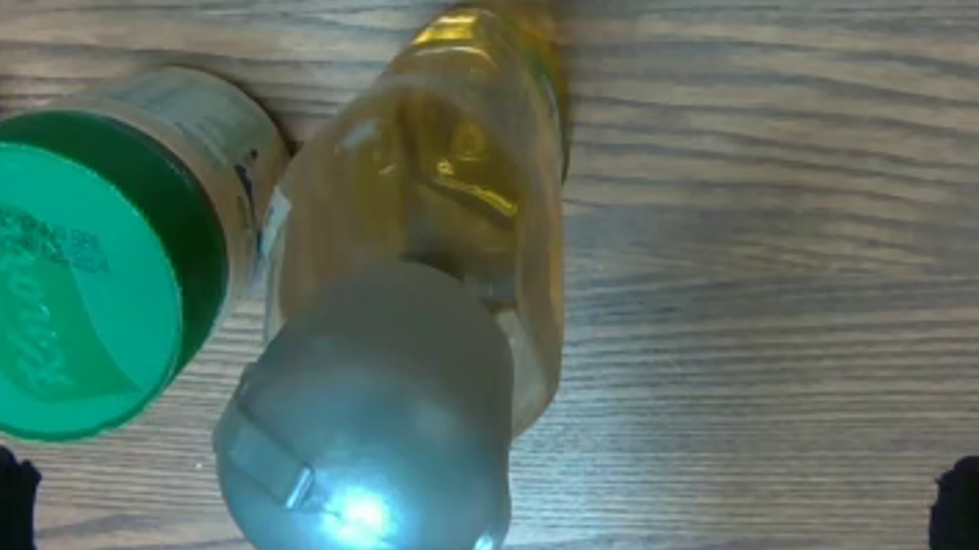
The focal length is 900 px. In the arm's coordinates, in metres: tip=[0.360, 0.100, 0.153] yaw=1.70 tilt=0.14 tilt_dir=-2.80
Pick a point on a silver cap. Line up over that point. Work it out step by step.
Silver cap: pixel (366, 424)
Where the gripper would land: (504, 498)
Error right in the image ≈ -0.014 m
Error up in the image ≈ 0.011 m
Image right, in the arm's axes = (cos(yaw), sin(yaw)) = (cos(1.70), sin(1.70)) = (-0.129, 0.992)
Image up, in the arm's axes = (-sin(yaw), cos(yaw)) = (-0.992, -0.129)
Move = error right × image right + error up × image up = -0.014 × (-0.129, 0.992) + 0.011 × (-0.992, -0.129) = (-0.009, -0.015) m
Goal = tip + move = (0.360, 0.100) + (-0.009, -0.015) = (0.351, 0.085) m
Length of the move = √((-0.009)² + (-0.015)²) = 0.017 m
Lined up before the move (within 0.02 m)? 0.017 < 0.02, so yes
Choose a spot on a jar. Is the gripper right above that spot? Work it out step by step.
Jar: pixel (45, 275)
Where the gripper would land: (504, 498)
Error right in the image ≈ -0.094 m
Error up in the image ≈ -0.011 m, ignoring height (the point only appears above the landing spot because of the viewpoint)
Image right, in the arm's axes = (cos(yaw), sin(yaw)) = (cos(1.70), sin(1.70)) = (-0.129, 0.992)
Image up, in the arm's axes = (-sin(yaw), cos(yaw)) = (-0.992, -0.129)
Move = error right × image right + error up × image up = -0.094 × (-0.129, 0.992) + (-0.011) × (-0.992, -0.129) = (0.023, -0.092) m
Goal = tip + move = (0.360, 0.100) + (0.023, -0.092) = (0.383, 0.008) m
Length of the move = √(0.023² + (-0.092)²) = 0.095 m
Lined up (within 0.02 m)? 0.095 ≥ 0.02, so no
